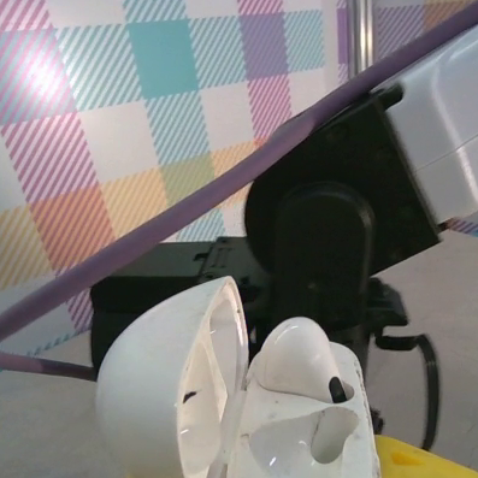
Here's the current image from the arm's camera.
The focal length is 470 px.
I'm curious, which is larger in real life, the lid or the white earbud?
The lid
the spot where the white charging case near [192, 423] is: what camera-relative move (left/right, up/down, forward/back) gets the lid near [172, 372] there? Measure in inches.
Right by 0.0 in, down by 0.3 in, forward by 0.2 in
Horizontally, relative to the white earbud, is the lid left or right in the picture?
Left
